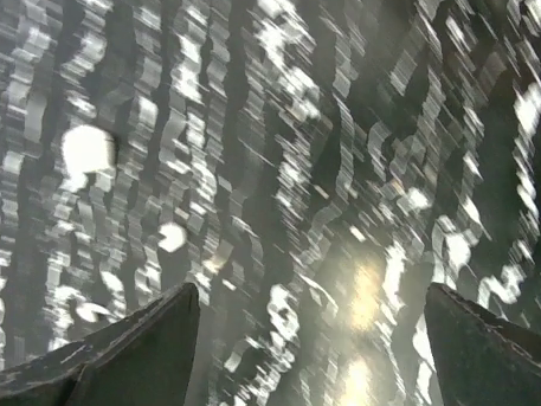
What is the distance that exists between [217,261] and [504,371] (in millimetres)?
381

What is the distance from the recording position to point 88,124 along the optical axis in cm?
56.7

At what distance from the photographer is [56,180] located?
1.937 feet

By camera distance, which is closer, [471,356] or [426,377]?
[471,356]

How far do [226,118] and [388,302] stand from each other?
23.3cm

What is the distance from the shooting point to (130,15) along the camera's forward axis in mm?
547

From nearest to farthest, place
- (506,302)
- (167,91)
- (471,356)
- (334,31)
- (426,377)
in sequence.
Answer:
1. (471,356)
2. (506,302)
3. (426,377)
4. (334,31)
5. (167,91)

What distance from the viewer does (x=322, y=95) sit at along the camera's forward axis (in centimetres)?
40.7

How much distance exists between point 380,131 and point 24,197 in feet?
1.558

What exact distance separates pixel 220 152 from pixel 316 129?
0.104 m

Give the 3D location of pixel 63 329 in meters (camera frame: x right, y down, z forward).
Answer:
(-0.244, 0.150, 0.560)

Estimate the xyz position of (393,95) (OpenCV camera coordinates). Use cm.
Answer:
(9.9, -8.7, 37.2)

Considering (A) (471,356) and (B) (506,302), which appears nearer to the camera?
(A) (471,356)

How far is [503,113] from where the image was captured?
0.326m

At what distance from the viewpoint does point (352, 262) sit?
14.81 inches

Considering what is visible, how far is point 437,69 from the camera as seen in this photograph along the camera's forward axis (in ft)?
1.166

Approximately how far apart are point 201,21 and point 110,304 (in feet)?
1.037

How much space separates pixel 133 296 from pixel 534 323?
0.387m

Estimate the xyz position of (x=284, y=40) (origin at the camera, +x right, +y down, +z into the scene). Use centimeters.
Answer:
(1.4, -14.8, 43.3)

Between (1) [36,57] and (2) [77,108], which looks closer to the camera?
(2) [77,108]

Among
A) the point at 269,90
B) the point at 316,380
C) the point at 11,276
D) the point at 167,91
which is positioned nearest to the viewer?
the point at 316,380

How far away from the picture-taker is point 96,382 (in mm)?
82

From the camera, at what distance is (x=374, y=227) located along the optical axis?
36.9 cm
